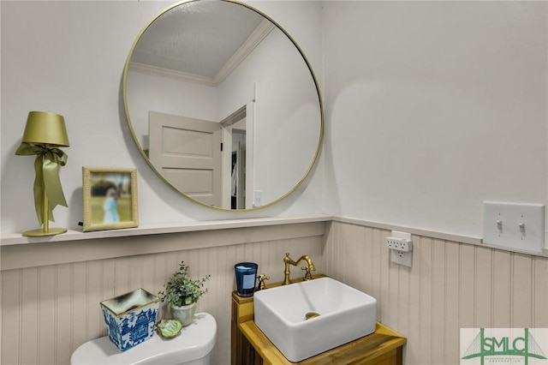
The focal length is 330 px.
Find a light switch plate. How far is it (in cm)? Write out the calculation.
Position in the image: (514, 225)
Endpoints: (483, 218), (544, 233)
Apparent size = √((544 − 483)² + (233 − 218)²) = 63 px
Physical size ≈ 14.2 cm
Distance = focal length × physical size / apparent size = 330 × 14.2 / 63 = 74.4 cm
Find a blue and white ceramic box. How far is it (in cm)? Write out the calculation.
Position in the image: (130, 318)
Endpoints: (113, 343), (148, 292)
Apparent size = √((148 − 113)² + (343 − 292)²) = 62 px
Physical size ≈ 15.9 cm
Distance = focal length × physical size / apparent size = 330 × 15.9 / 62 = 84.6 cm
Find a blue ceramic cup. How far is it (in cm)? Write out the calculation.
Position in the image: (246, 278)
Endpoints: (245, 296), (246, 262)
Apparent size = √((246 − 245)² + (296 − 262)²) = 34 px
Physical size ≈ 10.8 cm
Distance = focal length × physical size / apparent size = 330 × 10.8 / 34 = 104.8 cm
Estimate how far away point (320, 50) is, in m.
1.313
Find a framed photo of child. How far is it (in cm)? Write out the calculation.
Position in the image: (110, 198)
Endpoints: (108, 167), (110, 229)
Apparent size = √((110 − 108)² + (229 − 167)²) = 62 px
Physical size ≈ 16.6 cm
Distance = focal length × physical size / apparent size = 330 × 16.6 / 62 = 88.4 cm
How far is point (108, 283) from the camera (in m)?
0.915
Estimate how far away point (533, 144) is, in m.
0.732
